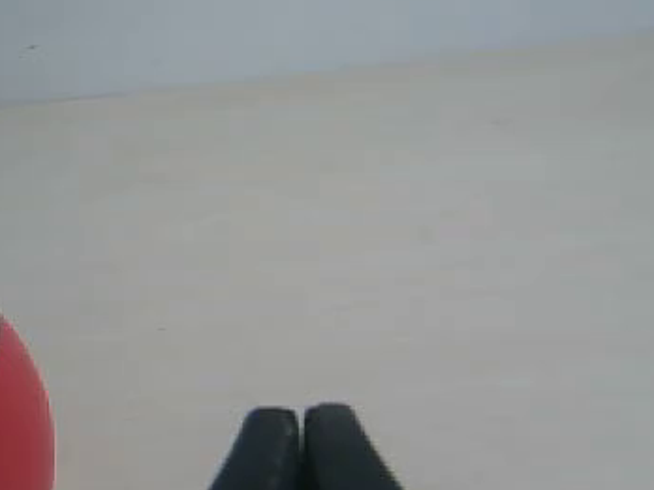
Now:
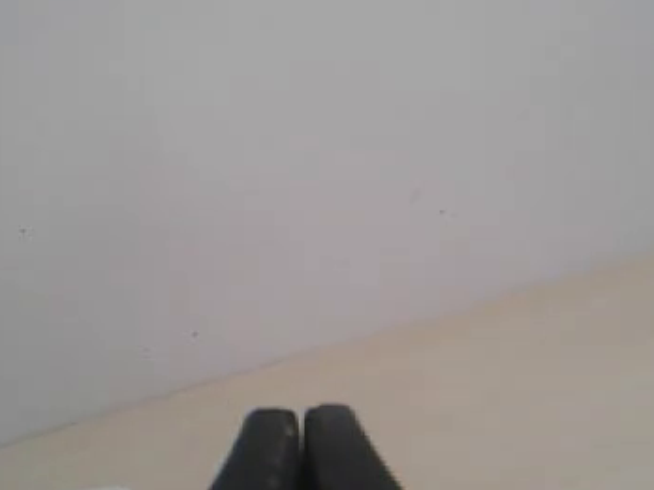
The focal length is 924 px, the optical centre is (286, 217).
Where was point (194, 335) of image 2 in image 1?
[33, 46]
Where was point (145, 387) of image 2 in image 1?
out of view
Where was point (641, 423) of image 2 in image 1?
[470, 207]
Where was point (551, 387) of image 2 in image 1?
[392, 162]
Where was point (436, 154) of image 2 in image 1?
out of view
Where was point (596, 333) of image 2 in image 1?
[446, 119]
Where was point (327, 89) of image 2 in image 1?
out of view
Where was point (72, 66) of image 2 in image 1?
out of view
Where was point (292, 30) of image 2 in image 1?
out of view
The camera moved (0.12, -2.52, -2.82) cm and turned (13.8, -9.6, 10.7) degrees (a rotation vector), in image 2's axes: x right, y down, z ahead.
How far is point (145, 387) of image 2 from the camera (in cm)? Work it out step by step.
Match in image 1: out of view, so can't triangulate
Depth by eye: about 72.0 cm
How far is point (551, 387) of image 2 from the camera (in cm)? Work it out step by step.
Match in image 1: (392, 162)
Lens distortion: small
With the camera's turn undone = (392, 162) rotated by (-13.8, 9.6, -10.7) degrees = (564, 353)
Disparity in y = 353 - 387 = -34 px
Pixels from centre = 353 - 217 = 136 px
Depth = (focal length * move down - pixels from centre * move ahead) / disparity = (924 * (-2.52) - 136 * (-2.82)) / (-34) = (-2328.48 - (-383.52)) / (-34) = -1944.96 / (-34) = 57.2 cm
